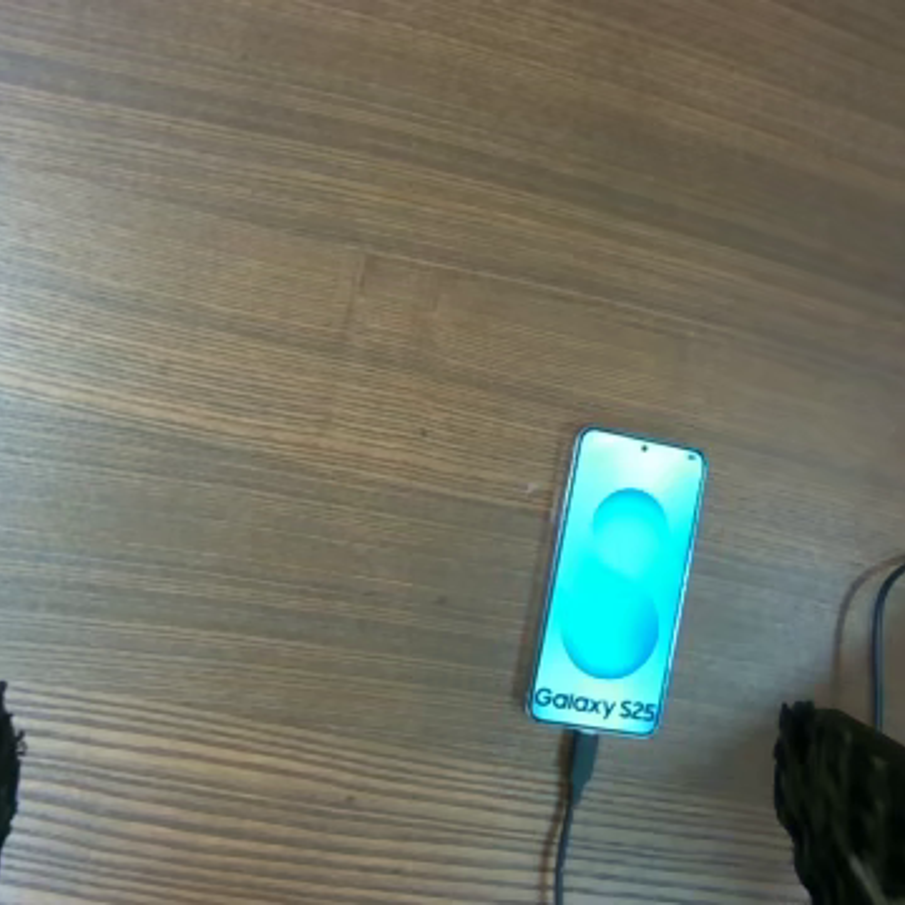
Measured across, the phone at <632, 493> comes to 7 centimetres.
